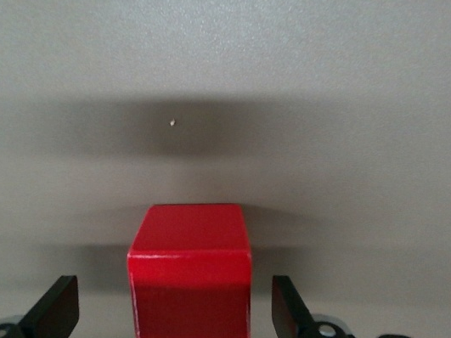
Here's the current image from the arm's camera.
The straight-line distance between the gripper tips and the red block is 4.2 cm.
